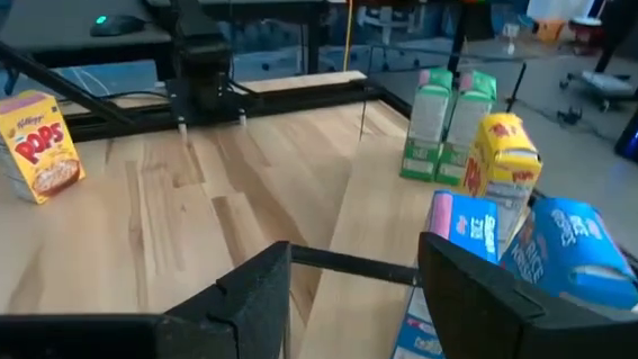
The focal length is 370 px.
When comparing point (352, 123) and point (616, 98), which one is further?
point (616, 98)

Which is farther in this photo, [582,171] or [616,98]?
[616,98]

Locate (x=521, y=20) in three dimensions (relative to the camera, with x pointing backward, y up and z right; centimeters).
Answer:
(-509.0, 222.9, 284.5)

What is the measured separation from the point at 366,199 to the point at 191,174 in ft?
0.880

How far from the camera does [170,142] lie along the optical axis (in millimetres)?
616

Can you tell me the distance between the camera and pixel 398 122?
0.723 meters

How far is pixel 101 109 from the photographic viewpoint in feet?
1.948

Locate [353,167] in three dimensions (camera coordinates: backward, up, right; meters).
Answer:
(-0.493, 0.017, 0.047)

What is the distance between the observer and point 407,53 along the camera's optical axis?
13.076 ft

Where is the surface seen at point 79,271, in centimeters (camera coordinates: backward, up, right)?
(-38.6, -9.8, -25.5)

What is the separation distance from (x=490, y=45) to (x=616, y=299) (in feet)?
17.304

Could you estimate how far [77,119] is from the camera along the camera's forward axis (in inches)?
24.71

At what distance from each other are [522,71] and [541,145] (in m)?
1.420

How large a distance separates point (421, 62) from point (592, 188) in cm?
220.6

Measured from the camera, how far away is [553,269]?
207mm

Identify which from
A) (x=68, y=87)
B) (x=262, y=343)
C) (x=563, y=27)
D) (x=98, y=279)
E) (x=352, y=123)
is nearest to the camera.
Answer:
(x=262, y=343)

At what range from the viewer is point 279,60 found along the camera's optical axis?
11.834ft

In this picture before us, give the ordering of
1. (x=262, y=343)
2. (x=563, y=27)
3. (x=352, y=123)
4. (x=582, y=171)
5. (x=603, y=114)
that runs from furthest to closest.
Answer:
1. (x=563, y=27)
2. (x=603, y=114)
3. (x=582, y=171)
4. (x=352, y=123)
5. (x=262, y=343)

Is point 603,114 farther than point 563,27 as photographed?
No

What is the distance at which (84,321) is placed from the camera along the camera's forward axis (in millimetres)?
35

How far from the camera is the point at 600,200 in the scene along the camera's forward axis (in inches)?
79.76

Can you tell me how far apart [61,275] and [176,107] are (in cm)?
37.0

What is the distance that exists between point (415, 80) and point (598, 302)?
11.572 feet
